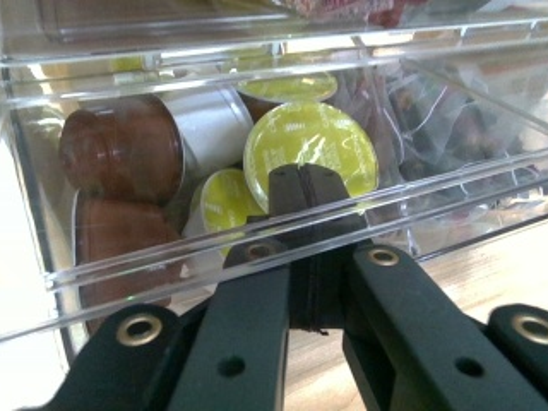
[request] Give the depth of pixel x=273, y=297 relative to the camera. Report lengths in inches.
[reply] Roughly 2.6 in.
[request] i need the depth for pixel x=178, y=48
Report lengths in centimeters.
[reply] Roughly 12.2 cm.
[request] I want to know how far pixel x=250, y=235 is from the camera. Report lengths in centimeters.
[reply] Roughly 8.5 cm.
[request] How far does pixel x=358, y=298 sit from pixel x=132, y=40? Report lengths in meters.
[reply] Roughly 0.103 m.
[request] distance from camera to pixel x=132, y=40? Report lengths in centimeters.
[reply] Roughly 11.6 cm.
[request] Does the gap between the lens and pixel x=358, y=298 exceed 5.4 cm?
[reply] Yes.
